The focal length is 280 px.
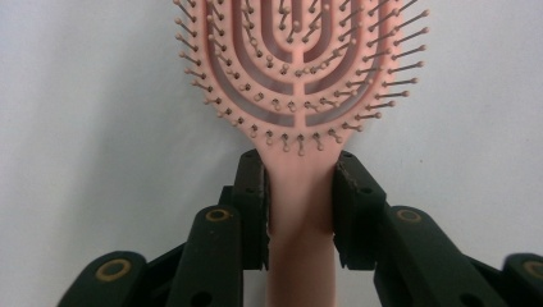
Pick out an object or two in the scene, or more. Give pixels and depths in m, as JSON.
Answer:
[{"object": "pink hairbrush", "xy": [295, 82], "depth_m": 0.075}]

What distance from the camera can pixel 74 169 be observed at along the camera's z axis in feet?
0.366

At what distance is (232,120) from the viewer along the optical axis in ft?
0.254

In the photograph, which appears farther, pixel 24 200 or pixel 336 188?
pixel 24 200

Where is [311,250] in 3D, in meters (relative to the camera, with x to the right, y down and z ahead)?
(0.012, 0.029, 0.083)

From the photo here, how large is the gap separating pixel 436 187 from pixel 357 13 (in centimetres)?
7.5

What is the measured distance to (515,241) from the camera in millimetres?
112

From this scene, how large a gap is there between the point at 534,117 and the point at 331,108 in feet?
0.289

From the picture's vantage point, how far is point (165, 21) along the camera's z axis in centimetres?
10.1

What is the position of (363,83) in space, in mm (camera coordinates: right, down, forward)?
(25, -19, 75)

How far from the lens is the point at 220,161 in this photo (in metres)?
0.110

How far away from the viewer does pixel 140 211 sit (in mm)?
114

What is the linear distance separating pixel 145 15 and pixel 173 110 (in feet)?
0.117

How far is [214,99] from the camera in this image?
0.254 feet

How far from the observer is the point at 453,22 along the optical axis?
0.099 m

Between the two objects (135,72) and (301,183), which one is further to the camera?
(135,72)

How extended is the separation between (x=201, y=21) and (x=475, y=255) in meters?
0.136
